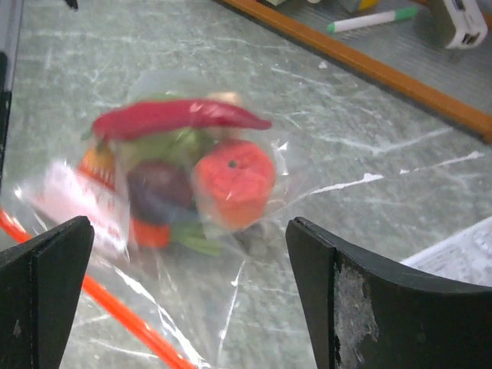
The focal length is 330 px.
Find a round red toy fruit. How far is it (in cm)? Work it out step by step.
Pixel: (234, 176)
Edge pixels: (214, 221), (250, 142)
Apparent span = √((250 - 214)² + (221 - 142)²) = 87 px
Real span ≈ 7.7 cm
Depth = focal length · real span / apparent span = 330 · 7.7 / 87 = 29.2 cm
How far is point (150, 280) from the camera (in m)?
0.328
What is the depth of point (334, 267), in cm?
9.5
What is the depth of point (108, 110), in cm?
44.3
